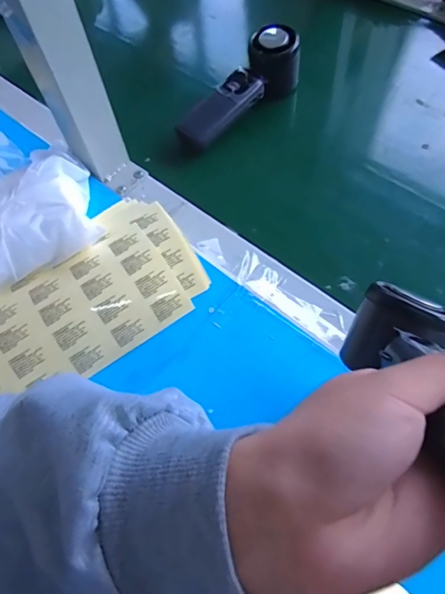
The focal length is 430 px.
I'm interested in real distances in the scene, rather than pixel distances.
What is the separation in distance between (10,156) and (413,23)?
558 mm

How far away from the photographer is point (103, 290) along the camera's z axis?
34.4 centimetres

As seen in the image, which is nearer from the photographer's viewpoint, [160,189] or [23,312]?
[23,312]

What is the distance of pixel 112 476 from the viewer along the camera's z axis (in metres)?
0.17

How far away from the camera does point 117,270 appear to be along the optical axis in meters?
0.35

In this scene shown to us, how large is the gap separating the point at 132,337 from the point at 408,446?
0.24 meters

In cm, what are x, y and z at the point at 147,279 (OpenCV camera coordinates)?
(-6.1, -1.4, 35.0)

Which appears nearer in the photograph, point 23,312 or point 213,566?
point 213,566

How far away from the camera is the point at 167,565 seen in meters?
0.15

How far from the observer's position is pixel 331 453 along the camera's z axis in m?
0.14

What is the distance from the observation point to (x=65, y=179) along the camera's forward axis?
388mm

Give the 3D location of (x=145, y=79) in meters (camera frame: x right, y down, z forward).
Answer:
(-0.313, -0.886, 1.752)

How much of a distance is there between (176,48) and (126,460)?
6.027 ft

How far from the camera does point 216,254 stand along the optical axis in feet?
1.29

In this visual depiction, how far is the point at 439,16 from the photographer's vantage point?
561mm

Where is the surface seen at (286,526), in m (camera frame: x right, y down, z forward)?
(0.020, 0.071, 0.133)

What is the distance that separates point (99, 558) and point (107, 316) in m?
0.21

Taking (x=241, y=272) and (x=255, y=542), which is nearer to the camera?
(x=255, y=542)

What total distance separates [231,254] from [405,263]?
157 millimetres

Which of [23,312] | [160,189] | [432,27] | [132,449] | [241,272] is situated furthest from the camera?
[432,27]

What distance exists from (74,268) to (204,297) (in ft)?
0.37

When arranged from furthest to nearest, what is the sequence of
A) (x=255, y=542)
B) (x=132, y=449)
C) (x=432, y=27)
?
(x=432, y=27) > (x=132, y=449) > (x=255, y=542)

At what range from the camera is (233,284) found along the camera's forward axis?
370mm
